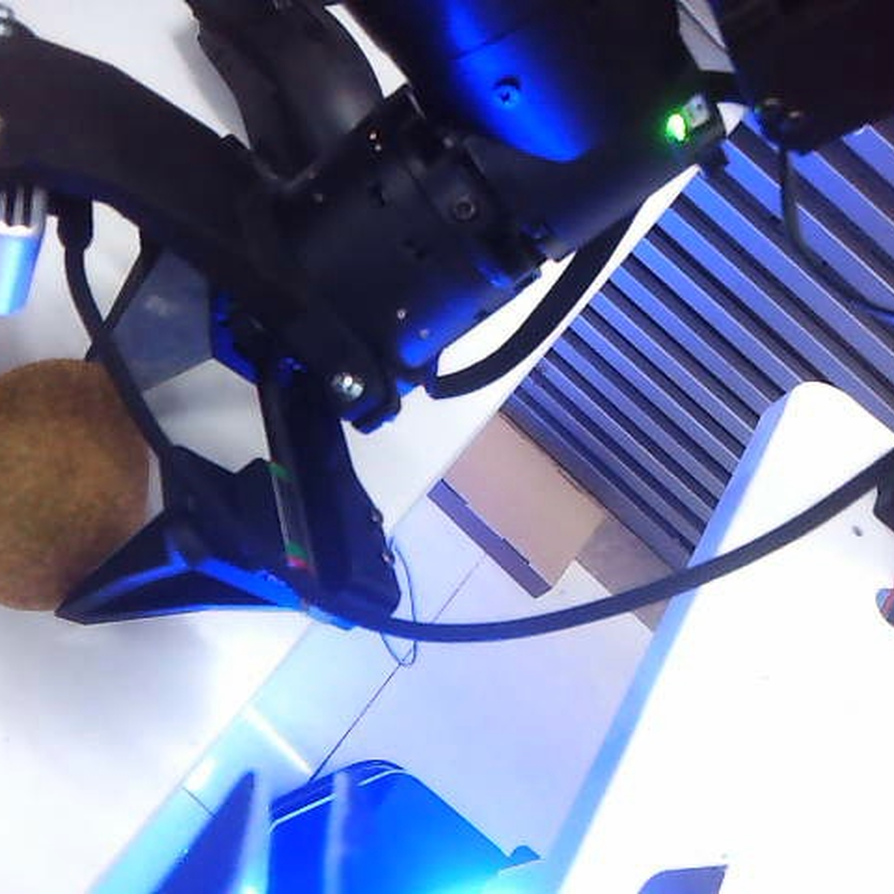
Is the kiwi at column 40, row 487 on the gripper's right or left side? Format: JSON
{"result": "left"}

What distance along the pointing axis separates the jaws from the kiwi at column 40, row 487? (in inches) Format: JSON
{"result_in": 4.7}

